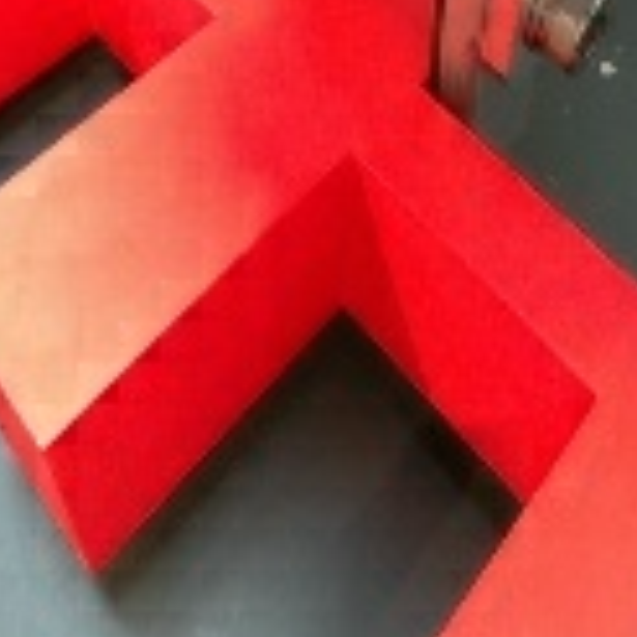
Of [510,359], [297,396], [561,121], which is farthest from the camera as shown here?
[561,121]

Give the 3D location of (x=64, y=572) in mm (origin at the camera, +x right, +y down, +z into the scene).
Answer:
(-41, 31, 136)

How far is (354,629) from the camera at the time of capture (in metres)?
0.133

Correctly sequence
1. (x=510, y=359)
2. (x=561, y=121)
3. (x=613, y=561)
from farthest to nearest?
1. (x=561, y=121)
2. (x=510, y=359)
3. (x=613, y=561)

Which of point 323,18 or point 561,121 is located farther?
point 561,121

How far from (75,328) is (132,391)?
1.0cm

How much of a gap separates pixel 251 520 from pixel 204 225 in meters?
0.040

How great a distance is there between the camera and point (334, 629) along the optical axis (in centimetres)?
13.3

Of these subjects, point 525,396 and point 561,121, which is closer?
point 525,396

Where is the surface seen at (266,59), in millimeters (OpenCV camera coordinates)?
(-9, -34, 138)

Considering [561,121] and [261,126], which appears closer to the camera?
[261,126]

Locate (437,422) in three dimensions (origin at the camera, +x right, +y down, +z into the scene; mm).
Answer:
(22, 14, 146)

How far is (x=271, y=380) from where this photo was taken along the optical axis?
14.8cm

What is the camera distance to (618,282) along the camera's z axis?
0.119m

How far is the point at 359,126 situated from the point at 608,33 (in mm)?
84

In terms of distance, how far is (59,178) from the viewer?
12.8 centimetres

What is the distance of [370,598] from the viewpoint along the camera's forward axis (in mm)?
135

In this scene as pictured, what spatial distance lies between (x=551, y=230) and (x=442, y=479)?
0.039 metres

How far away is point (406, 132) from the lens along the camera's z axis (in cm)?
13.2

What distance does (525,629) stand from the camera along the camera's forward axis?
9.8 centimetres

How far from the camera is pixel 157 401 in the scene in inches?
4.90

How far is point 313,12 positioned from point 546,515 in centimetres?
7.7

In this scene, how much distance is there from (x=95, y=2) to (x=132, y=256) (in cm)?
7.4
